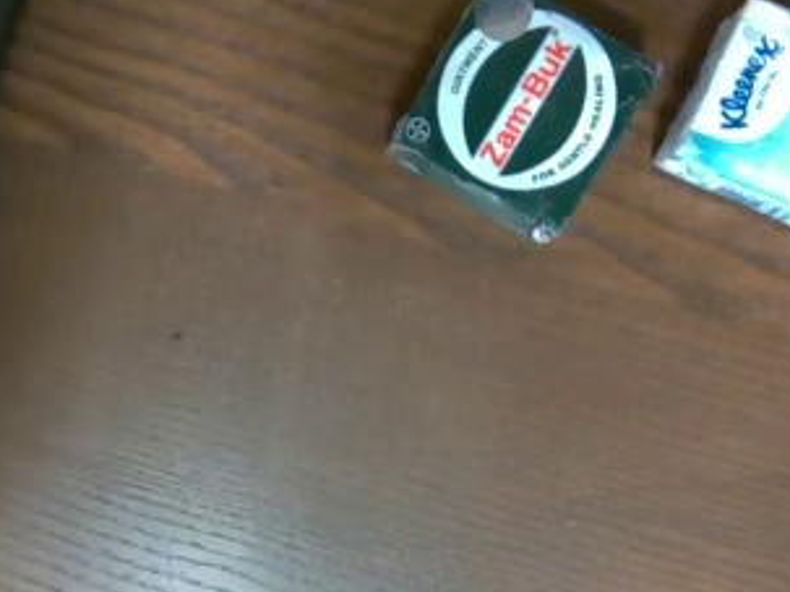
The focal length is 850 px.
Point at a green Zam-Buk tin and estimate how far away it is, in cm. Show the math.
Pixel: (535, 89)
Opposite edges: (468, 199), (578, 19)
Apparent size = √((578 − 468)² + (199 − 19)²) = 211 px
Actual size ≈ 6.3 cm
Distance from the camera = focal length × actual size / apparent size = 850 × 6.3 / 211 = 25.4 cm
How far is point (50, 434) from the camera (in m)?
0.310
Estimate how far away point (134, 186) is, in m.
0.300
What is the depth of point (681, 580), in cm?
30.3
